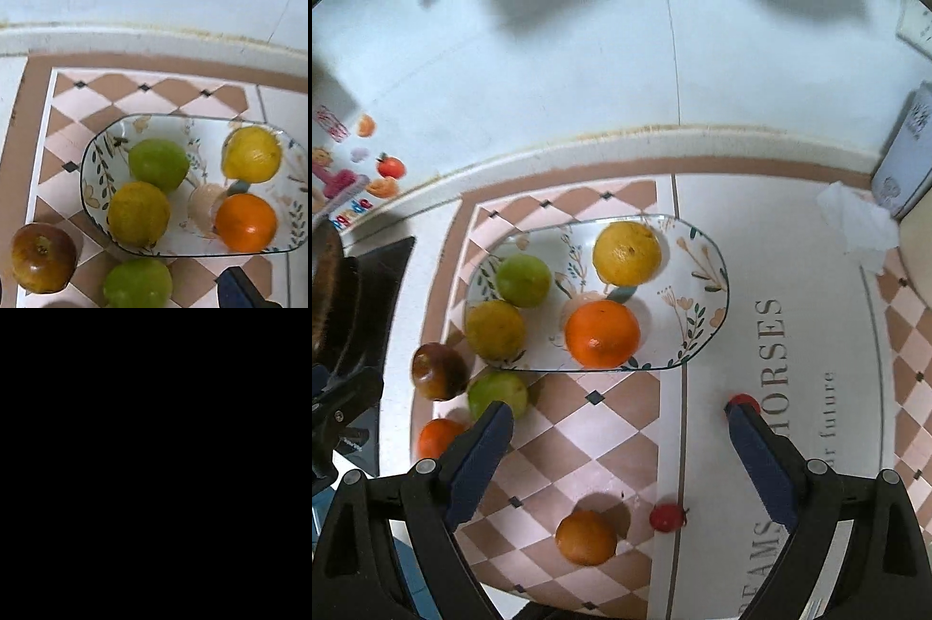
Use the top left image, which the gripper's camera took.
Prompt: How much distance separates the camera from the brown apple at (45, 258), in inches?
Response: 10 inches

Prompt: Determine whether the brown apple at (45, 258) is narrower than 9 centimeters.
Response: yes

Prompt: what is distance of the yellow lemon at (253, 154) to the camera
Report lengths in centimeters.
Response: 29 centimeters

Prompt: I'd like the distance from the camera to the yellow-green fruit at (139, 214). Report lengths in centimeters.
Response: 26 centimeters

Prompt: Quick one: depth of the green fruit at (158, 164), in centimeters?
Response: 29 centimeters

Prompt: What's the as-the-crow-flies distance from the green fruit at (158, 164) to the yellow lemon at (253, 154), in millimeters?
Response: 100 millimeters

